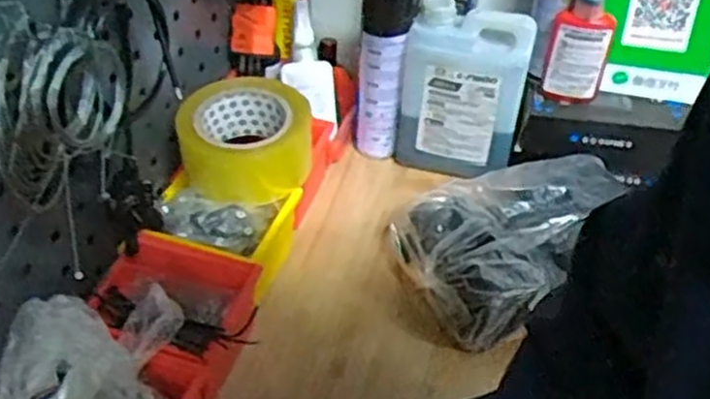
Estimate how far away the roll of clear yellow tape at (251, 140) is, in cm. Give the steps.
Edge pixels: (177, 138), (311, 138)
Actual span ≈ 12.4 cm
Span in the image = 311 − 177 = 134 px
Focal length ≈ 770 px
Depth = focal length × actual span / span in the image = 770 × 12.4 / 134 = 71.3 cm
